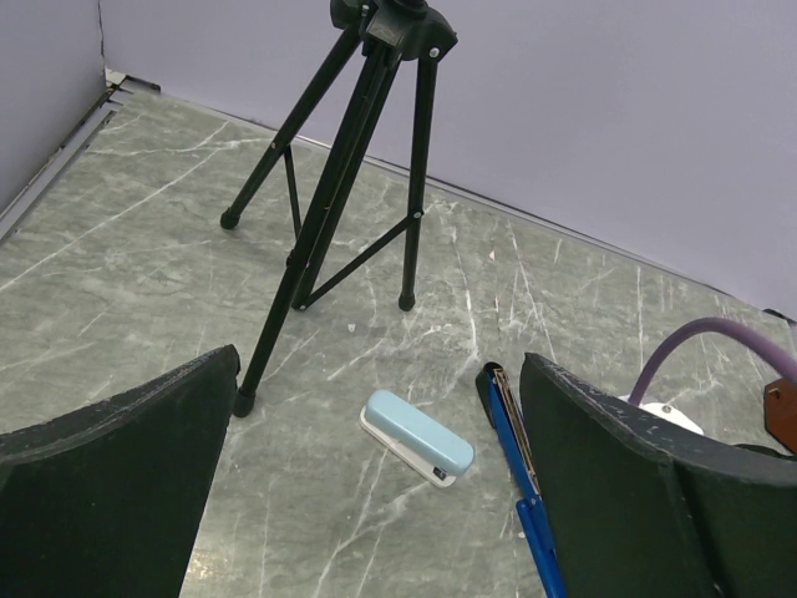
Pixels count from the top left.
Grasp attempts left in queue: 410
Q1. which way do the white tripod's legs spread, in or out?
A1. They spread outward, but the tripod is black

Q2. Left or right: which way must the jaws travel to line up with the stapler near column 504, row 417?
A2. Right.

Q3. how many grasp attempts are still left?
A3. 410 attempts

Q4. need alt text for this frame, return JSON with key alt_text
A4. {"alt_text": "Gripper view of a black tripod, a light blue stapler and a long blue tool on a grey veined surface"}

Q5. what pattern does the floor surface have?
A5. marble-look, pale veins

